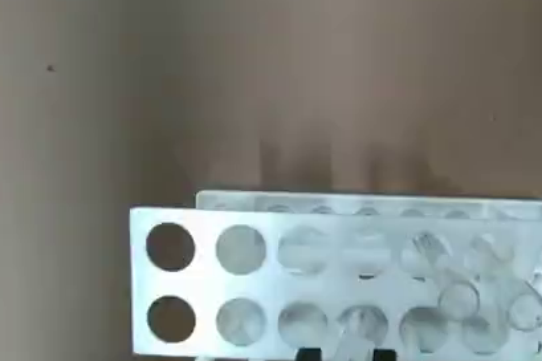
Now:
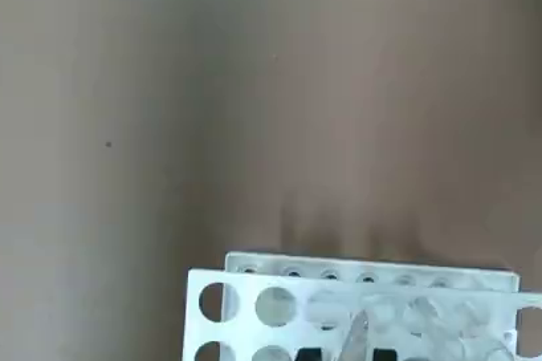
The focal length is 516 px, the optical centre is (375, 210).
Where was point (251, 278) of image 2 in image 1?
[210, 215]
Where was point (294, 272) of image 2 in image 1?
[278, 210]
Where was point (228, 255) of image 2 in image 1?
[199, 195]
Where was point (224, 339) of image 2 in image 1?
[181, 291]
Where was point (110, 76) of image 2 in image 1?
out of view
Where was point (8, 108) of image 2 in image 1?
out of view
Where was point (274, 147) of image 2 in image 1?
[246, 62]
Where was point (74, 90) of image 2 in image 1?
[1, 4]
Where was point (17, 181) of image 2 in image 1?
out of view
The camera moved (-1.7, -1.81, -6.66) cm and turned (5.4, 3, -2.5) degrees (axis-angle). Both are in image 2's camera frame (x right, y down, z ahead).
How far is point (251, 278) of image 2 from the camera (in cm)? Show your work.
Same point in image 1: (210, 215)
Lens distortion: small
Corrected for the turn = (210, 215) rotated by (-5.4, -3, 2.5) degrees = (178, 256)
Shift in x = 178 - 251 = -73 px
Pixels from centre = 178 - 375 = -197 px
Depth = (focal length × move right - pixels from centre × move ahead) / shift = (516 × (-1.7) - (-197) × (-6.66)) / (-73) = (-877.2 - 1312.02) / (-73) = -2189.22 / (-73) = 30.0 cm
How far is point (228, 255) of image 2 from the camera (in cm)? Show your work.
Same point in image 1: (199, 195)
Lens distortion: small
Corrected for the turn = (199, 195) rotated by (-5.4, -3, 2.5) degrees = (168, 235)
Shift in x = 168 - 228 = -60 px
Pixels from centre = 168 - 375 = -207 px
Depth = (focal length × move right - pixels from centre × move ahead) / shift = (516 × (-1.7) - (-207) × (-6.66)) / (-60) = (-877.2 - 1378.62) / (-60) = -2255.82 / (-60) = 37.6 cm
